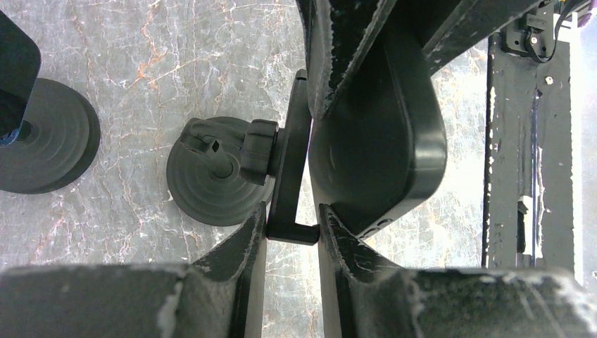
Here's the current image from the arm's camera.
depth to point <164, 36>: 328 mm
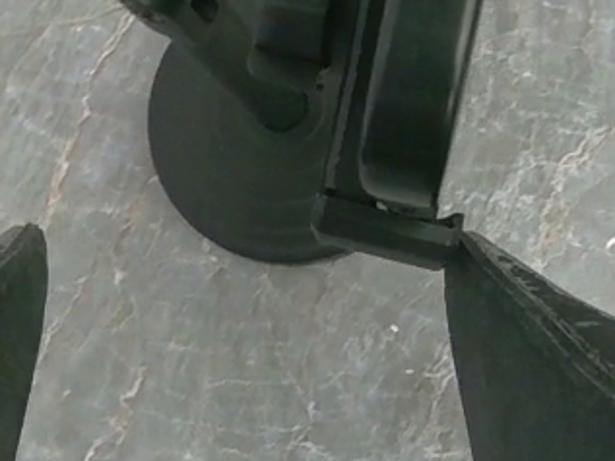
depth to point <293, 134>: 307 mm
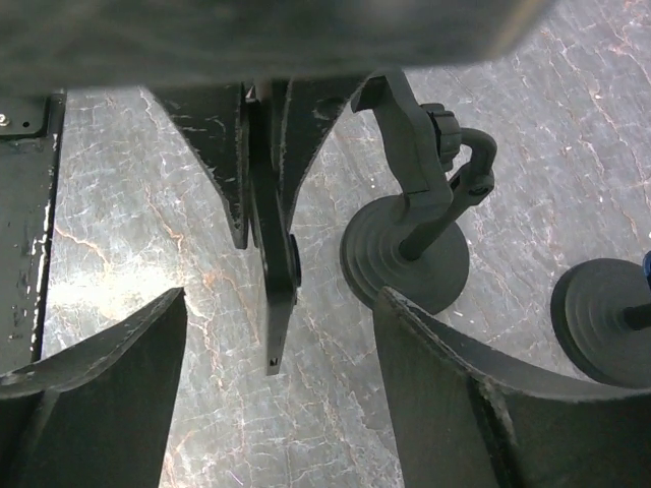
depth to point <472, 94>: 472 mm
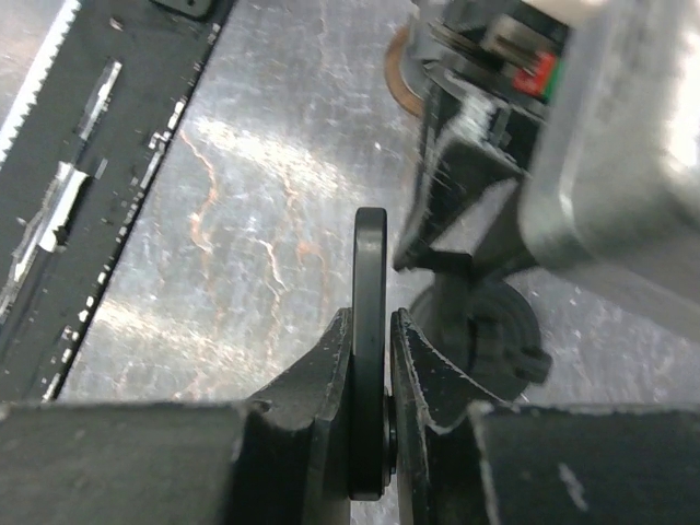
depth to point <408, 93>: 393 mm
